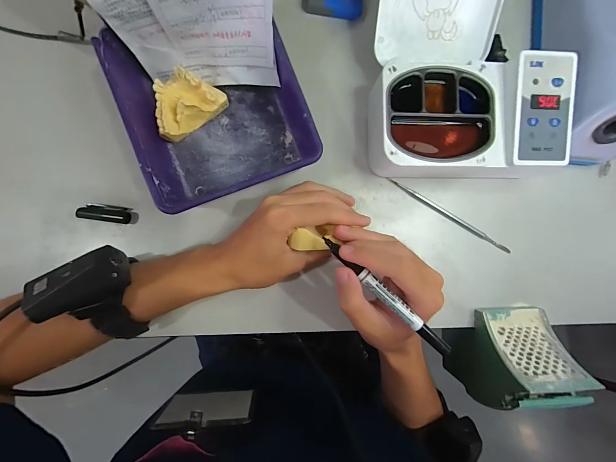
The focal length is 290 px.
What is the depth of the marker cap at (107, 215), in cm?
29.9
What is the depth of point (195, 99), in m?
0.28
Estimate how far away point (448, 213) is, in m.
0.33
